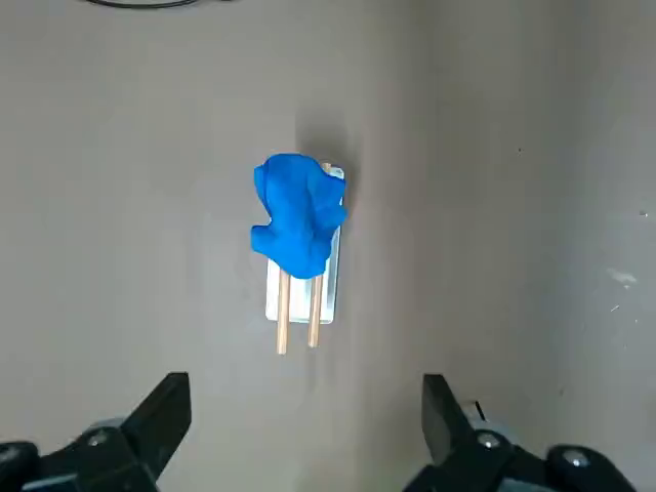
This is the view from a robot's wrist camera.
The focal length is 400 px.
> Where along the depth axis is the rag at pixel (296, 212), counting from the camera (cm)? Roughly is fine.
43 cm
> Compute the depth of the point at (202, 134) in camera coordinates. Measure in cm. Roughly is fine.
59 cm
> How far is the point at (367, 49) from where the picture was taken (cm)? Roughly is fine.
57 cm
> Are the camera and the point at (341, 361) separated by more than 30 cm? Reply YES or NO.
YES
